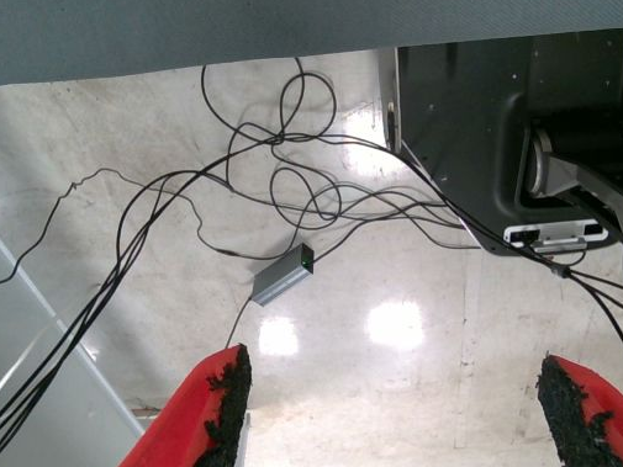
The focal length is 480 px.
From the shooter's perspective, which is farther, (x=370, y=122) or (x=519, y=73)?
(x=370, y=122)

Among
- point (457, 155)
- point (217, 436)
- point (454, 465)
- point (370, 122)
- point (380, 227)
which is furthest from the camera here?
point (454, 465)

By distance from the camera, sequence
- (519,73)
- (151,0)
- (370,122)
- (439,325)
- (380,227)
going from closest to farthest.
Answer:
(151,0), (519,73), (370,122), (380,227), (439,325)

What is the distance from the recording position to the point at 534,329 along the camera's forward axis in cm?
160.6

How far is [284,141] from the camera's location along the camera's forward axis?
1183mm

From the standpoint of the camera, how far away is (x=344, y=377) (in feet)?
5.96

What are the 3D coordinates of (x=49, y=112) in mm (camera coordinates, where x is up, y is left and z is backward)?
(280, 605, -1173)

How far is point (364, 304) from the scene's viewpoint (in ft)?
5.11

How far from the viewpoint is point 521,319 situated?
1.58m

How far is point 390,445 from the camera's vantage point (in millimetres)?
2147

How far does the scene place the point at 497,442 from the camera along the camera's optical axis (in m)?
2.12

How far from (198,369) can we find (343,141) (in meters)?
1.13

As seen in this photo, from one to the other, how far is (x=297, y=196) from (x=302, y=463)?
156.7cm

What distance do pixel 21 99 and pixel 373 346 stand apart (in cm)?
125.3

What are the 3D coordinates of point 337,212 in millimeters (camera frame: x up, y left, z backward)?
(56, -73, -1321)

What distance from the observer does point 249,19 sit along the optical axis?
0.18m

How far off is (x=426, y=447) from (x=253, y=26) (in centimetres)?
232.2

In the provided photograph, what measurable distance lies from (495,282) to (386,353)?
47.9 cm

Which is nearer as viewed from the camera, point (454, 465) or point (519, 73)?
point (519, 73)

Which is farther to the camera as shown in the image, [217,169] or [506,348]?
[506,348]

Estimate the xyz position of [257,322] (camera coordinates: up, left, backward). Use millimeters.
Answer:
(-301, 181, -1630)

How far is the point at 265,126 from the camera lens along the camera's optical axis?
46.02 inches

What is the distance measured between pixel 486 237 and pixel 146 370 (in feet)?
4.76
